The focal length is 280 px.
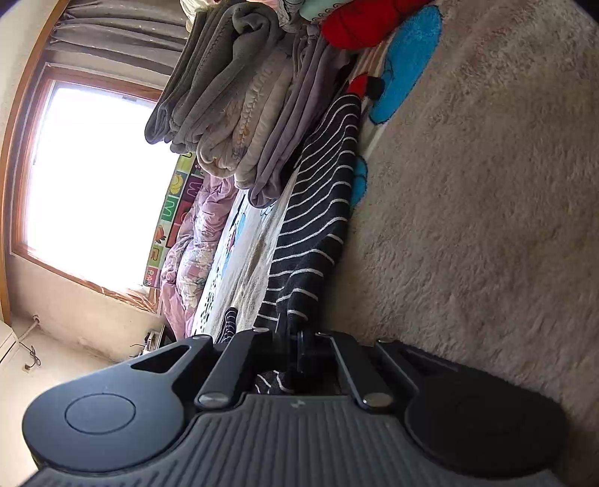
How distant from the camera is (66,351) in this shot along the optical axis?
70.24 inches

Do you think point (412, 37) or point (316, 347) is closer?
point (316, 347)

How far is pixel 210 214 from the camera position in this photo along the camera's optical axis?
1.379 meters

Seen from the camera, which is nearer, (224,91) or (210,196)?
(224,91)

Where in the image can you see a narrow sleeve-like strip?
(318, 209)

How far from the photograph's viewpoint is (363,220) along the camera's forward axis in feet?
0.451

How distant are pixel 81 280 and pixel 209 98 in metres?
2.163

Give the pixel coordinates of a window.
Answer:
[93, 187]

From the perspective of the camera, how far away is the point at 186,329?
155.6 centimetres

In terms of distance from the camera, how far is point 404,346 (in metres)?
0.079

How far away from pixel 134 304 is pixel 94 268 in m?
0.440

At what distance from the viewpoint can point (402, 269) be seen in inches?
3.94

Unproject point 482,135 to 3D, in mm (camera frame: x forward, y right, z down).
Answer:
(75, 65, -41)

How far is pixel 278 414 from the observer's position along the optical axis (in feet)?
0.173

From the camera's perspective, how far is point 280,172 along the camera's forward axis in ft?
1.179

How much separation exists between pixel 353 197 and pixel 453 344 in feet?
0.337

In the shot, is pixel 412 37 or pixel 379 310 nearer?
pixel 379 310

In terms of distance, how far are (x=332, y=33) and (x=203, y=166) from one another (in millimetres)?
242

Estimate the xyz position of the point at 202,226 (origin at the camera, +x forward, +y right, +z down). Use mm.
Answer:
(1423, -495, -141)
